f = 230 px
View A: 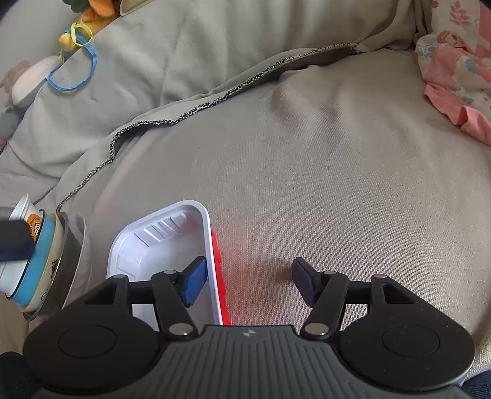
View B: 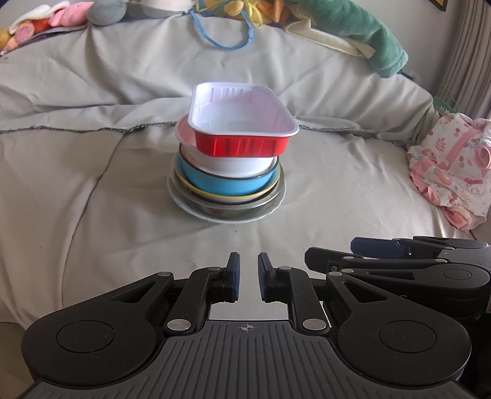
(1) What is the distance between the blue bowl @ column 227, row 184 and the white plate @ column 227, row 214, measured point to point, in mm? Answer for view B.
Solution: 47
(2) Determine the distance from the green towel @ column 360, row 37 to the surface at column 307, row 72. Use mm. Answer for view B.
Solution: 210
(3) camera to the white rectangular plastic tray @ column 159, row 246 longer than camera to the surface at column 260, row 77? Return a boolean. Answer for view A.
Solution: false
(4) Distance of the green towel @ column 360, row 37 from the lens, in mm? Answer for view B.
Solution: 479
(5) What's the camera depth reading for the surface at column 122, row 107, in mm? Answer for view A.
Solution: 450
